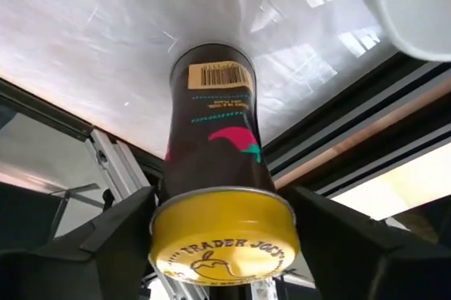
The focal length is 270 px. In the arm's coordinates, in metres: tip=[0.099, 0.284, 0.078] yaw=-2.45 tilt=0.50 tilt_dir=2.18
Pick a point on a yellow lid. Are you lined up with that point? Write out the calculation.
Yellow lid: pixel (225, 238)
Spot straight below the gripper: (225, 197)
Offset right in the picture: about -0.002 m
Offset up in the picture: about 0.018 m (measured parallel to the ground, though from here the point appears below the landing spot)
Picture right, in the arm's axes = (cos(yaw), sin(yaw)) = (cos(-2.45), sin(-2.45)) = (-0.770, -0.638)
Picture up, in the arm's axes = (-sin(yaw), cos(yaw)) = (0.638, -0.770)
Move = offset right * picture right + offset up * picture up = -0.002 * (-0.770, -0.638) + 0.018 * (0.638, -0.770) = (0.013, -0.013) m
New position = tip + move = (0.099, 0.284) + (0.013, -0.013) = (0.112, 0.271) m
Distance to move = sqrt(0.013^2 + (-0.013)^2) = 0.018 m
Lined up (within 0.02 m)? 0.018 < 0.02, so yes
